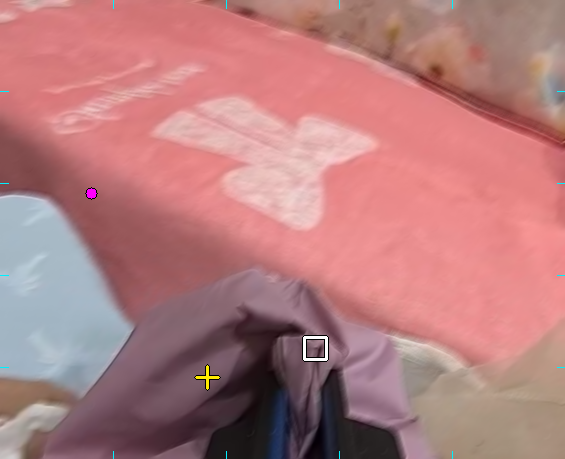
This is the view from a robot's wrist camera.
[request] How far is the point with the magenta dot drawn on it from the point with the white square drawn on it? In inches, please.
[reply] About 18.1 inches, straight-line.
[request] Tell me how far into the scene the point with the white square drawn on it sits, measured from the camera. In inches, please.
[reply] Roughly 4.5 inches.
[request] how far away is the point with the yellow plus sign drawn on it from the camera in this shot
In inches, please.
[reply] Roughly 4.6 inches.
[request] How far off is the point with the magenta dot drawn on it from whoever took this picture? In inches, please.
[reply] 20.3 inches or so.
